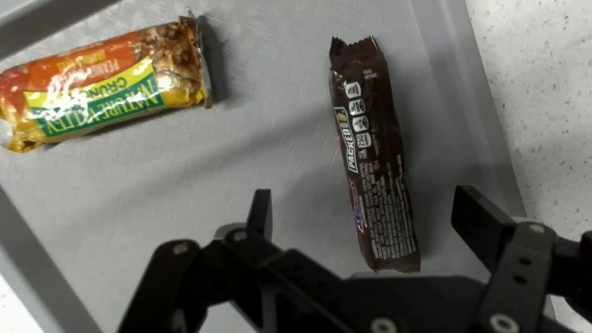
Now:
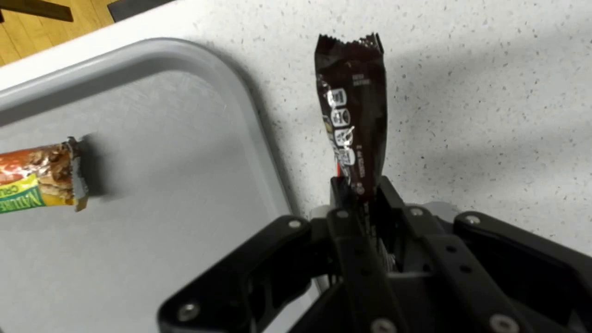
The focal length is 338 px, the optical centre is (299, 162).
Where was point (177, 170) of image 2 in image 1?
[322, 53]
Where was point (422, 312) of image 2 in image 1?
on the gripper
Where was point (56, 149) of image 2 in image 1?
[173, 23]
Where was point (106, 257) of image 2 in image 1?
[226, 192]
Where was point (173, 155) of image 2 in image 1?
[318, 31]
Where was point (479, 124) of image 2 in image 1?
out of view
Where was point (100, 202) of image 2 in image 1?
[219, 112]
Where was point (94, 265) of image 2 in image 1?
[210, 206]
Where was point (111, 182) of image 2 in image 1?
[234, 82]
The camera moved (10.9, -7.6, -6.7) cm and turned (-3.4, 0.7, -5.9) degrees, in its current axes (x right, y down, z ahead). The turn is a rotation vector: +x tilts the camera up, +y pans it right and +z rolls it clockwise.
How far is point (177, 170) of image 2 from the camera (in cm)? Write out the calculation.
In image 1: (322, 53)
Lens distortion: small
With the camera's turn undone = (322, 53) rotated by (3.4, -0.7, 5.9) degrees = (331, 33)
Parallax in x = 331 - 177 = 154 px
Pixels from centre = 331 - 299 = 32 px
Depth = (focal length * move right - pixels from centre * move ahead) / parallax = (338 * 10.9 - 32 * (-6.7)) / 154 = (3684.2 - (-214.4)) / 154 = 3898.6 / 154 = 25.3 cm
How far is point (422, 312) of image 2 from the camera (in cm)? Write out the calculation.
In image 1: it moves with the camera, so can't triangulate
Depth: about 8.1 cm
